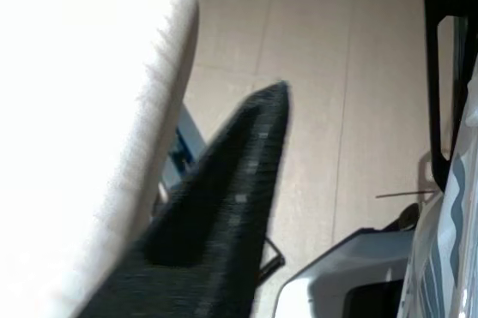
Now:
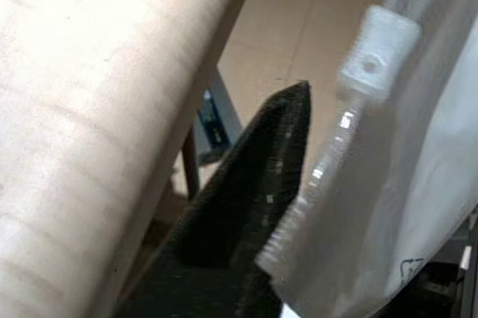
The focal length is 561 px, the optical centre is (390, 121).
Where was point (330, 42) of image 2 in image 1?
[291, 53]
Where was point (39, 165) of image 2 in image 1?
out of view
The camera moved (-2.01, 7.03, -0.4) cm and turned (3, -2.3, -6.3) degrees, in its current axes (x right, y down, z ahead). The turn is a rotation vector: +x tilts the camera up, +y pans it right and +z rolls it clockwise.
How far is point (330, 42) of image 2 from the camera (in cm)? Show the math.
In image 1: (291, 53)
Lens distortion: small
With the camera's turn undone = (291, 53) rotated by (-3, 2.3, 6.3) degrees = (321, 74)
Disparity in y = 74 - 42 = 32 px
Pixels from centre = 74 - 121 = -47 px
Depth = (focal length * move down - pixels from centre * move ahead) / disparity = (561 * 7.03 - (-47) * (-0.4)) / 32 = (3943.83 - 18.8) / 32 = 3925.03 / 32 = 122.7 cm
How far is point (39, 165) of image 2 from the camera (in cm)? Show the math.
In image 1: out of view, so can't triangulate
Depth ≈ 24.9 cm
